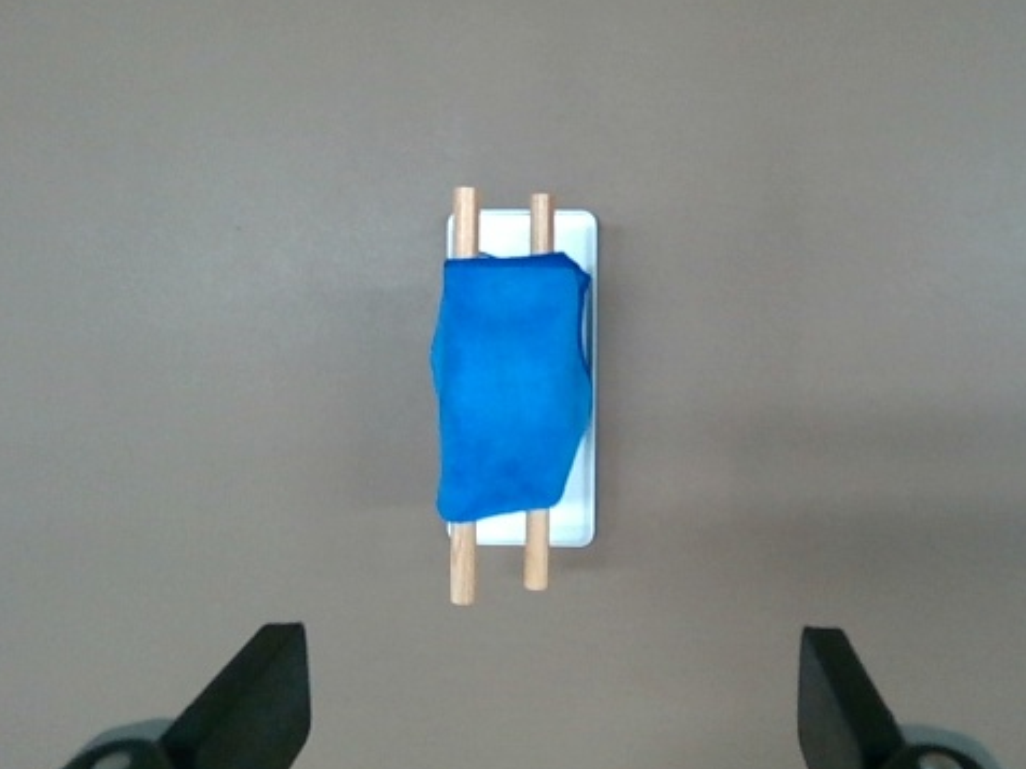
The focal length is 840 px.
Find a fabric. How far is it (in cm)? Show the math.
Location: (509, 369)
Edges: (509, 260), (514, 512)
Size in pixels = sqrt((514 - 509)^2 + (512 - 260)^2) = 252 px
True size ≈ 14.6 cm
Depth = focal length * true size / size in pixels = 840 * 14.6 / 252 = 48.7 cm
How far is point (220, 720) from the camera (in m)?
0.12
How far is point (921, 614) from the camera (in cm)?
61.3
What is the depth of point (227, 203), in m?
0.61
